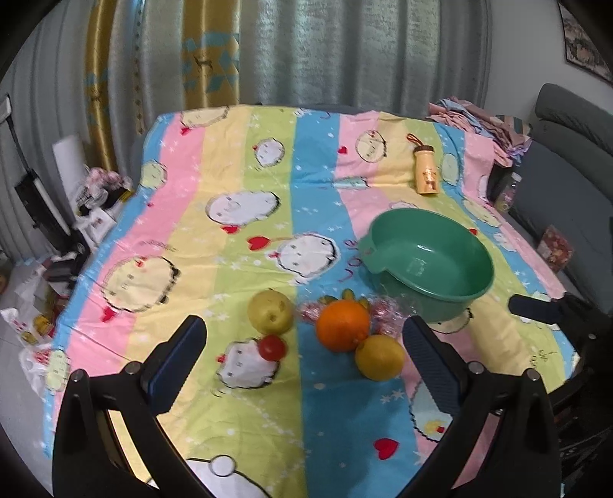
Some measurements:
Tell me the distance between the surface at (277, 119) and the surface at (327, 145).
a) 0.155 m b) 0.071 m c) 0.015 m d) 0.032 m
a) 0.155 m
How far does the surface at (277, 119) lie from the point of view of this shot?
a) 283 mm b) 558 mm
b) 558 mm
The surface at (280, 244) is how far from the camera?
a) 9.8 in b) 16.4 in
b) 16.4 in
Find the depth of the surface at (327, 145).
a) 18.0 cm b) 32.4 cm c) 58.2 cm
c) 58.2 cm
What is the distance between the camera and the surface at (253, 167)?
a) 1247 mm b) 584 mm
b) 584 mm
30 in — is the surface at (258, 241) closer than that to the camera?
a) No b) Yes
b) Yes
